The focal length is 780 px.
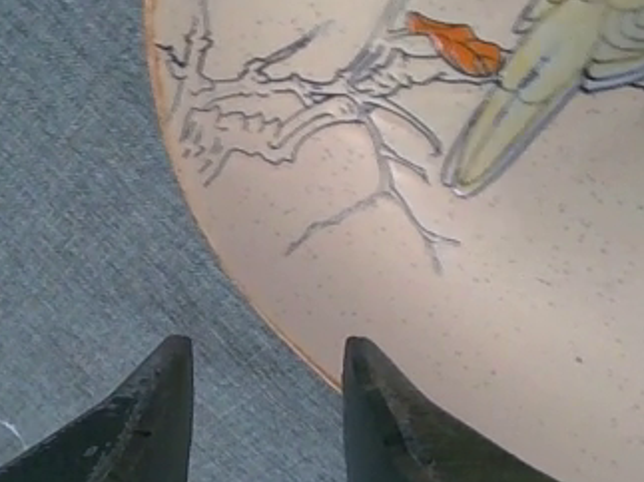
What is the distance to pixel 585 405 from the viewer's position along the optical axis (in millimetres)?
188

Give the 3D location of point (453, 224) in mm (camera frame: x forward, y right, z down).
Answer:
(183, 30, -4)

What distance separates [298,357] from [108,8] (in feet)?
0.358

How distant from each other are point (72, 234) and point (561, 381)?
0.146 meters

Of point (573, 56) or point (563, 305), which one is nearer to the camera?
point (573, 56)

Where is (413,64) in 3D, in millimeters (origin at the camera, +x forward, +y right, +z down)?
(171, 20, -38)

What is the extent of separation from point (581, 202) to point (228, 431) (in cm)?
13.6

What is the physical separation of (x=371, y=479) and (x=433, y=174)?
3.68 inches

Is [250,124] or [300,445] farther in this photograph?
[300,445]

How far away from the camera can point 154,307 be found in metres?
0.237

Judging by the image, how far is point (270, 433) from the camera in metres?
0.244

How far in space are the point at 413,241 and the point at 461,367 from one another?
0.116ft

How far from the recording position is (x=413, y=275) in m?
0.191

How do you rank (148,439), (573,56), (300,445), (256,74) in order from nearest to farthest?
(148,439) < (573,56) < (256,74) < (300,445)

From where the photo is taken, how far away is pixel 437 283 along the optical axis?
191mm

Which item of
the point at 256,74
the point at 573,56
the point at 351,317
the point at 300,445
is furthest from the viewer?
the point at 300,445

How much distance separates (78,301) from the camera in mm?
246

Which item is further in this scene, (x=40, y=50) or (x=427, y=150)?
(x=40, y=50)

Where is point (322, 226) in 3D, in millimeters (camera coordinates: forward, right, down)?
(193, 0, -4)

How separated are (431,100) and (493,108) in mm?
13

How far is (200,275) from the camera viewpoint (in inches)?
8.91

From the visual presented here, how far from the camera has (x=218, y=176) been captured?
18.7cm

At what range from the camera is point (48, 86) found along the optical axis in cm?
21.5
